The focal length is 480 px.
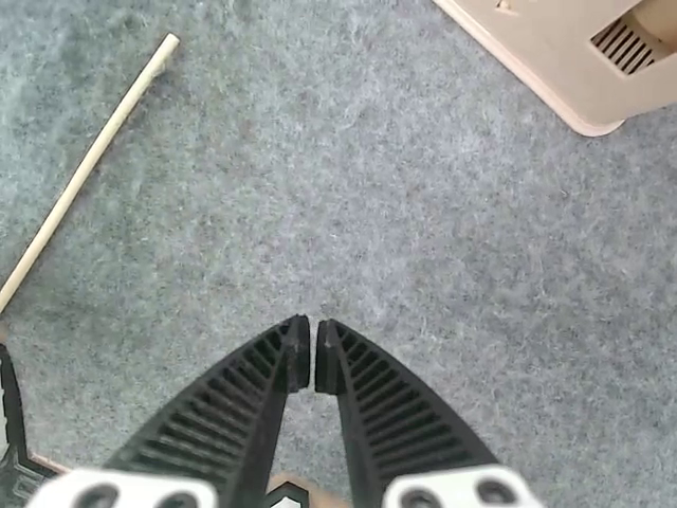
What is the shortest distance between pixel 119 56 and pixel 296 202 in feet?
0.383

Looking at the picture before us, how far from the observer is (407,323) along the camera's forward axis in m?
0.257

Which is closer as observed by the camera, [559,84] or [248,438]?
[248,438]

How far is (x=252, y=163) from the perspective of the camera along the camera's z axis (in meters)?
0.250

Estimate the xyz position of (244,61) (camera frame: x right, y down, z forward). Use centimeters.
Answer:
(-5.4, -10.0, 24.8)

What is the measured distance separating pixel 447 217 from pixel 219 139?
0.417 ft

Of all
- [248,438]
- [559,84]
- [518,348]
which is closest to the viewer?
[248,438]

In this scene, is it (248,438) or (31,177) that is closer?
(248,438)

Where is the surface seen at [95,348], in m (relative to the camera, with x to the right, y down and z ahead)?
(-0.134, 0.050, 0.253)

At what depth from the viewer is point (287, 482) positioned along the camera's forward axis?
10.21 inches

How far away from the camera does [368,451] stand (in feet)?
0.277

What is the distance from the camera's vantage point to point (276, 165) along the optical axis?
25.1cm

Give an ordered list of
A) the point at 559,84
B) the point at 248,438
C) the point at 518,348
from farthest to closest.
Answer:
the point at 518,348, the point at 559,84, the point at 248,438

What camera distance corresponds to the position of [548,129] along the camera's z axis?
9.97 inches

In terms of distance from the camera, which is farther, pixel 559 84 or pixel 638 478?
pixel 638 478

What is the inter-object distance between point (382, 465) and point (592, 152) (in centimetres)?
23.1

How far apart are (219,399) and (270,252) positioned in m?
0.161

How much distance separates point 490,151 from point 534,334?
0.101m

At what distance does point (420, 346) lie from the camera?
25.7 centimetres

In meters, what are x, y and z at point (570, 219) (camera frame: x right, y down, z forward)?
(0.119, -0.019, 0.256)

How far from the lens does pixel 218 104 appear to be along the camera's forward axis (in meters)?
0.248

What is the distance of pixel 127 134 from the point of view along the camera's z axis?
24.8 centimetres

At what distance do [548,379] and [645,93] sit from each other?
149 mm
